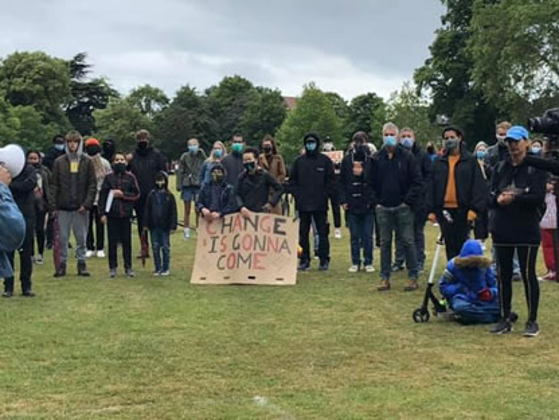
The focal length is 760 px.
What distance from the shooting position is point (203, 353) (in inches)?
295

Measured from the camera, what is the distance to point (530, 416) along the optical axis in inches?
218

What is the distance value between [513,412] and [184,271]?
8.57 m

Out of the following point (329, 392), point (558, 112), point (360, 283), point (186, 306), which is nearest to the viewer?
point (558, 112)

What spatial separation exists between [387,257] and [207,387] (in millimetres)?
5253

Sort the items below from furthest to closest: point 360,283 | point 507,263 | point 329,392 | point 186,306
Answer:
point 360,283 → point 186,306 → point 507,263 → point 329,392

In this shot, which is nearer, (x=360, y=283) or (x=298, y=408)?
(x=298, y=408)

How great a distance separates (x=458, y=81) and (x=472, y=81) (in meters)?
2.54

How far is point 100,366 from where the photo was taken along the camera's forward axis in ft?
23.0

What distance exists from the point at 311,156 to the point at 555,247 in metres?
4.88

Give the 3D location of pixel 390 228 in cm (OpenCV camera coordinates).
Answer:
(163, 27, 1116)

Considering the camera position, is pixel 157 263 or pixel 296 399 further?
pixel 157 263

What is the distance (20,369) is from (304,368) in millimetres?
2566

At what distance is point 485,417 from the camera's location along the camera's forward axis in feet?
18.1

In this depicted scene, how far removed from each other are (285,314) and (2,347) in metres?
3.39

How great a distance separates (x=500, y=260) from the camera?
27.0 ft

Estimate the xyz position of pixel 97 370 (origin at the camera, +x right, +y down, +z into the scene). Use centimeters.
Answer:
(-164, 145, 687)

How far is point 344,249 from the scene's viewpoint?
53.4ft

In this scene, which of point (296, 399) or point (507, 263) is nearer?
point (296, 399)

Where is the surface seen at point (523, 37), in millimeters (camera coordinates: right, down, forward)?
(17053, -12072, 52778)

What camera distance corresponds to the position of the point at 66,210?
1225 centimetres

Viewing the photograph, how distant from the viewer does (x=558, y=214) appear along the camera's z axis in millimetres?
11138

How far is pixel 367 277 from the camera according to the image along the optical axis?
1240 centimetres
